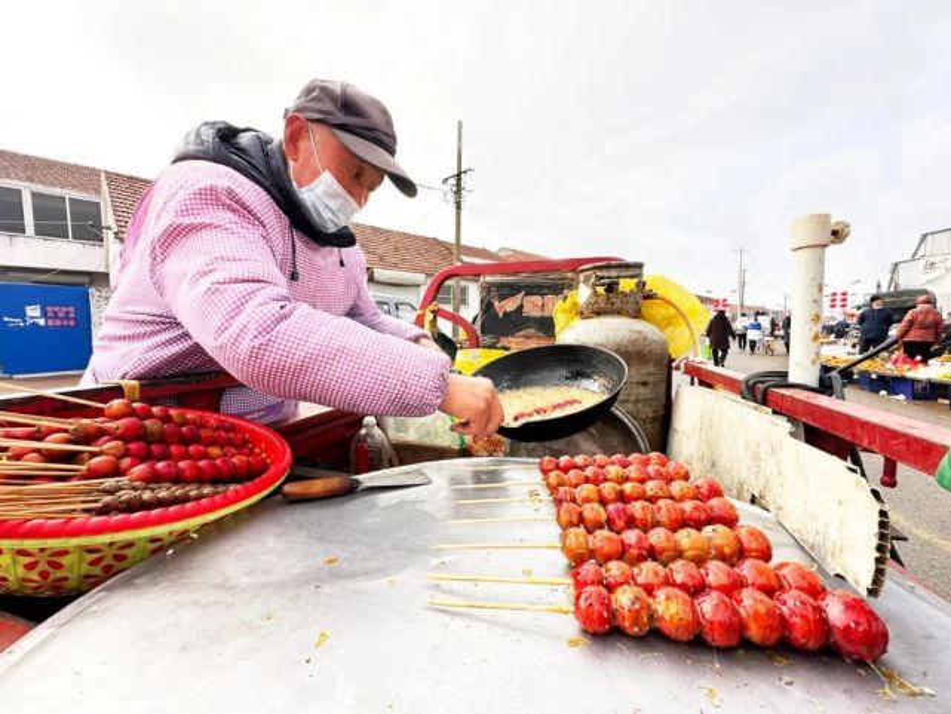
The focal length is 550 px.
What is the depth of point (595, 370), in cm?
122.9
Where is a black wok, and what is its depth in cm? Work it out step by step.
Pixel: (558, 376)
Edge pixels: (478, 376), (626, 377)
Apparent size = √((626 − 478)² + (377 − 376)²) = 148 px
Physical size ≈ 33.7 cm
Distance from the camera = focal length × physical size / apparent size = 550 × 33.7 / 148 = 125.2 cm
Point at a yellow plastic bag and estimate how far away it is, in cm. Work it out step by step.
Pixel: (650, 312)
Edge pixels: (555, 305), (709, 316)
Apparent size = √((709 − 555)² + (316 − 305)²) = 154 px
Physical size ≈ 44.9 cm
Distance from the camera = focal length × physical size / apparent size = 550 × 44.9 / 154 = 160.4 cm
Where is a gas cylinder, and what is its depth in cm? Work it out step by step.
Pixel: (625, 340)
Edge pixels: (595, 264), (663, 446)
Apparent size = √((663 − 595)² + (446 − 264)²) = 194 px
Physical size ≈ 50.6 cm
Distance from the camera = focal length × physical size / apparent size = 550 × 50.6 / 194 = 143.5 cm
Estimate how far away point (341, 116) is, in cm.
87.1
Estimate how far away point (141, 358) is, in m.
0.89
